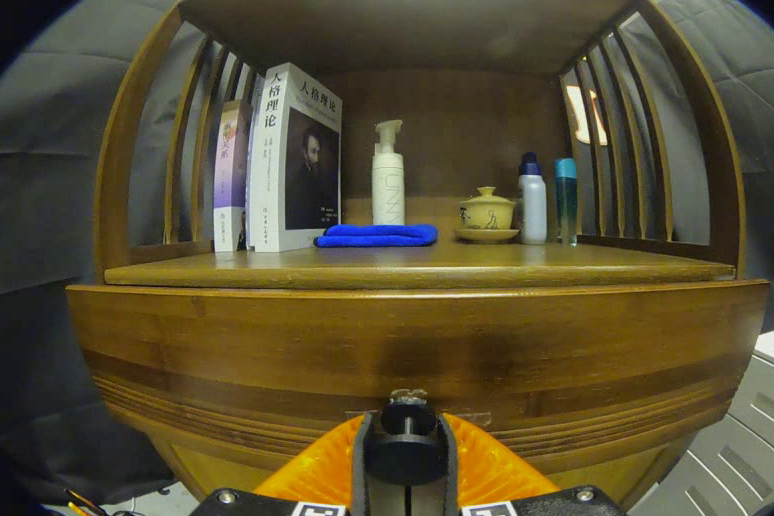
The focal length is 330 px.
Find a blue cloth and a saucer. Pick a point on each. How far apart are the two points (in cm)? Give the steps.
Blue cloth: at (344, 235), depth ≈ 38.9 cm
Saucer: at (482, 235), depth ≈ 40.9 cm
Offset in the image plane ≈ 17.3 cm
Depth offset = 40.9 − 38.9 = 2.0 cm
Distance = √(offset in the image plane² + depth offset²) = √(17.3² + 2.0²) = 17.4 cm
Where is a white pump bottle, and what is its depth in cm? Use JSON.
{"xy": [389, 163], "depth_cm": 40.9}
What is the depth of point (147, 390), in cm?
18.1
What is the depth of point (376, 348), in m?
0.160
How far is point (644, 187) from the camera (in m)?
0.293
